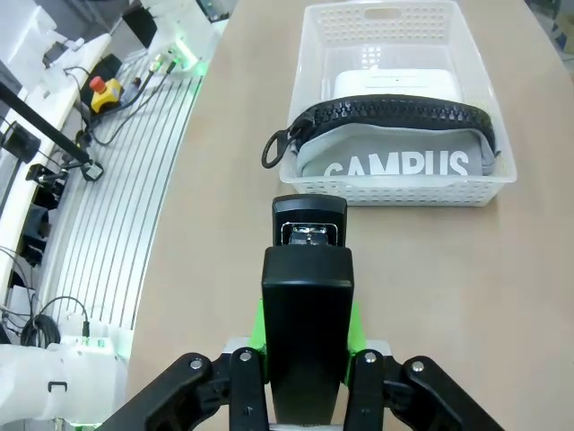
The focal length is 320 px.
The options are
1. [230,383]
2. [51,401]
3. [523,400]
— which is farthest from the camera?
[51,401]

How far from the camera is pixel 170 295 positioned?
36.5cm

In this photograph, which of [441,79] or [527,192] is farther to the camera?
[441,79]

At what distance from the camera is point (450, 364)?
0.254 meters

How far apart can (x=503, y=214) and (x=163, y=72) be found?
78.2 cm

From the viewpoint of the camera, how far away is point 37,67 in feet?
2.262

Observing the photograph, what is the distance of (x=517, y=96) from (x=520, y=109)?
0.079ft

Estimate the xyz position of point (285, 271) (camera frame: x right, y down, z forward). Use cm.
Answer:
(-0.1, 1.5, 9.8)

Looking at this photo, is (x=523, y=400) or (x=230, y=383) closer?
(x=230, y=383)

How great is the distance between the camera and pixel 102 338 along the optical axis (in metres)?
0.510

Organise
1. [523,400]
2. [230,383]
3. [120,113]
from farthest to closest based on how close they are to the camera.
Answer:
[120,113], [523,400], [230,383]

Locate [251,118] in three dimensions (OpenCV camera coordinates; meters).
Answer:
(-0.050, -0.142, 0.432)

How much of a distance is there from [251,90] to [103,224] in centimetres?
44.4

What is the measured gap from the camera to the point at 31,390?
29.3cm

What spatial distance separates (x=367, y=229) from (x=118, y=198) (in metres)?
0.561

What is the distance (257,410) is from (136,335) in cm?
34.2

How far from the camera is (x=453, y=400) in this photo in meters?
0.077

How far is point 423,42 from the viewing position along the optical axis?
1.302ft

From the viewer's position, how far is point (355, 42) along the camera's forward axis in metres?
0.424

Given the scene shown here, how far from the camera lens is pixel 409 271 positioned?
298 mm

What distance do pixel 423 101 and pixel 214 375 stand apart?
0.827ft

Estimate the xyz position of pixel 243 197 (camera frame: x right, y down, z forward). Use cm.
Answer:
(-5.3, -3.0, 38.7)

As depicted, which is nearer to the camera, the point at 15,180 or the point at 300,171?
the point at 300,171
